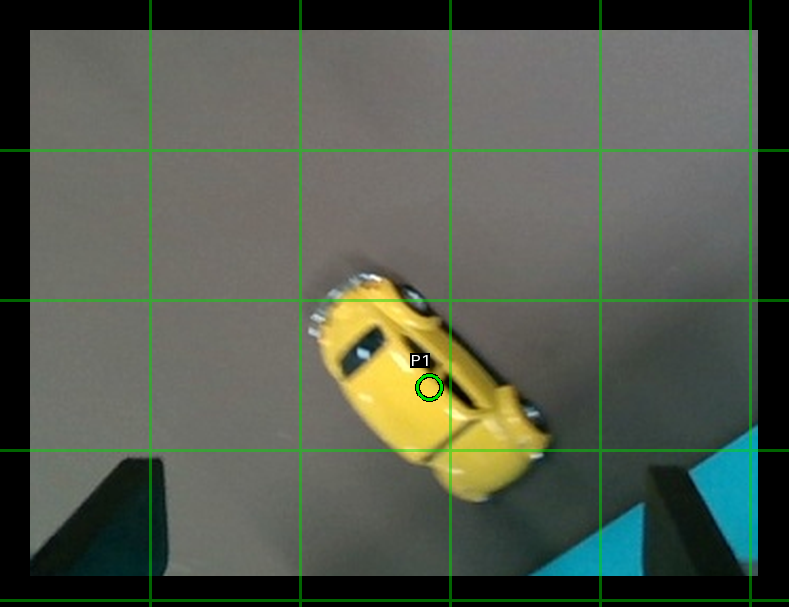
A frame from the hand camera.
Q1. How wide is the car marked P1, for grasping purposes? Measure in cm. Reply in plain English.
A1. Approximately 5.2 cm.

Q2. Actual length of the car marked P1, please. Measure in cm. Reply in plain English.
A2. It's about 11.0 cm long.

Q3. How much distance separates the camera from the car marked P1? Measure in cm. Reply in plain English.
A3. Estimated at 31.9 cm.

